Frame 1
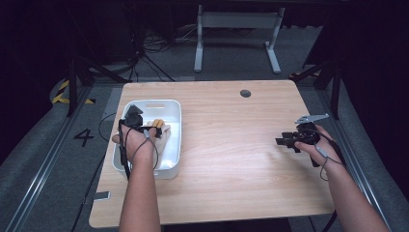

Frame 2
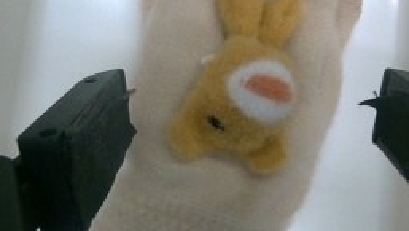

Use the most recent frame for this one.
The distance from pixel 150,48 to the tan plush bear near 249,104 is 4 centimetres.
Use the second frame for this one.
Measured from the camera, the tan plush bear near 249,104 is 11 centimetres away.
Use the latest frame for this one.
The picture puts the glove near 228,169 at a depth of 12 centimetres.
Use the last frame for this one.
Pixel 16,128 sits 16 centimetres from the camera.
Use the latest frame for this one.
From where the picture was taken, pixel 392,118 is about 9 centimetres away.
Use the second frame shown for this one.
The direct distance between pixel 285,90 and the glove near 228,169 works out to 3 centimetres.
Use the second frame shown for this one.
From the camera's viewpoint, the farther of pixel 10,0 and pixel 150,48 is pixel 10,0.
